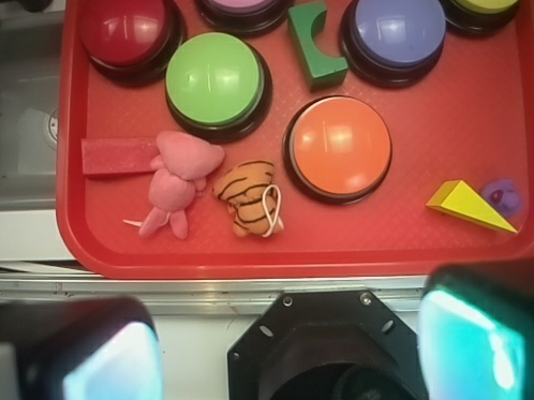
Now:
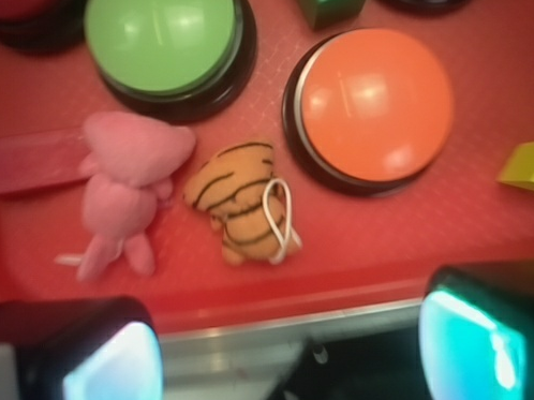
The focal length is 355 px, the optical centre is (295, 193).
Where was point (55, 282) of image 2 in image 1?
[117, 237]
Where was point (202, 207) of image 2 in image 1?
[224, 197]
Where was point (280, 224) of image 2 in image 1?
[271, 213]
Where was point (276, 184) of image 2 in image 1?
[272, 188]
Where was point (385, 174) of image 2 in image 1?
[345, 190]
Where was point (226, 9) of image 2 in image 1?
[254, 74]
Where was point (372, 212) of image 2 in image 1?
[336, 216]
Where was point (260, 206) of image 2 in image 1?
[260, 200]
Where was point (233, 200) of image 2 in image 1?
[244, 194]
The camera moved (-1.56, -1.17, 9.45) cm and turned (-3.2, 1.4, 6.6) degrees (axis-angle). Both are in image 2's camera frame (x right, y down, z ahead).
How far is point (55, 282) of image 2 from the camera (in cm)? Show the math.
Match in image 1: (117, 237)
Lens distortion: too large to triangulate
Estimated depth ≈ 18.4 cm
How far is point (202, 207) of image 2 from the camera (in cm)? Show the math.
Match in image 1: (224, 197)
Lens distortion: small
Corrected for the turn = (224, 197) rotated by (3.2, -1.4, -6.6) degrees = (215, 186)
Shift in y = 186 − 207 = -21 px
Pixels from centre = 186 − 193 = -7 px
Depth = (focal length × move down − pixels from centre × move ahead) / shift = (355 × (-1.17) − (-7) × 9.45) / (-21) = (-415.35 − (-66.15)) / (-21) = -349.2 / (-21) = 16.6 cm
